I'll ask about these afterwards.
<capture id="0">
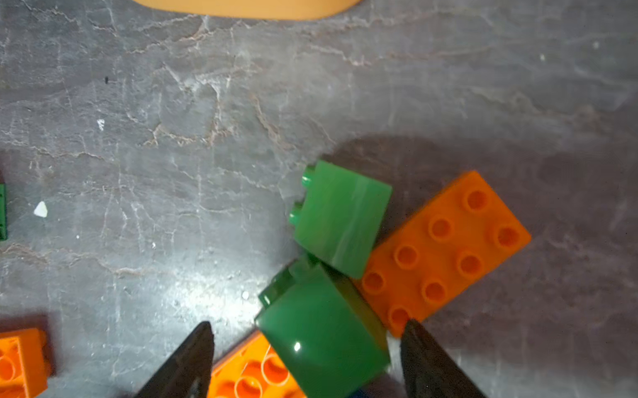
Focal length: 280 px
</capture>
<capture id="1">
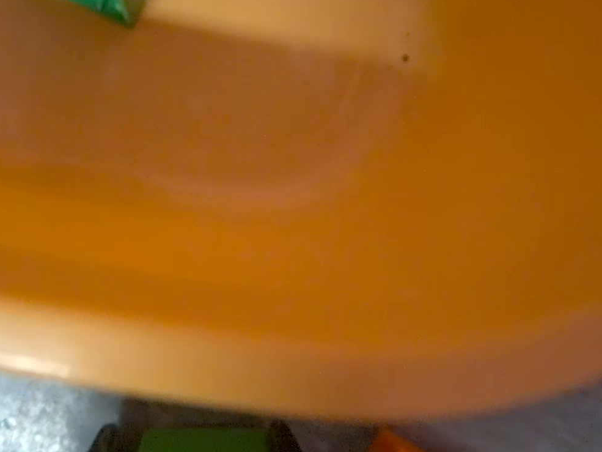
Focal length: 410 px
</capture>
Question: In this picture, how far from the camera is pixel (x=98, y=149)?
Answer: About 0.082 metres.

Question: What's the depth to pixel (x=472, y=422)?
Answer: About 0.117 metres.

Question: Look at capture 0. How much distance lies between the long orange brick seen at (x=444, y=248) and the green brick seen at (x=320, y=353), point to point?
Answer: About 0.060 metres.

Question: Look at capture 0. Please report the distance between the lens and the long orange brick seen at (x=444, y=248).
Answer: About 0.114 metres.

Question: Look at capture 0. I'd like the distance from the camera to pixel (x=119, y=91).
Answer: About 0.137 metres.

